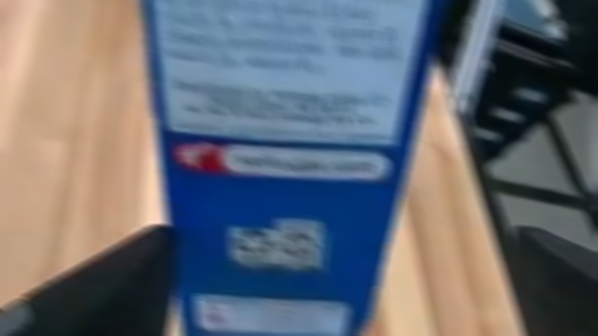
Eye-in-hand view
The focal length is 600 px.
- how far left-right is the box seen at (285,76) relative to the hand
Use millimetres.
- 12 mm to the left.
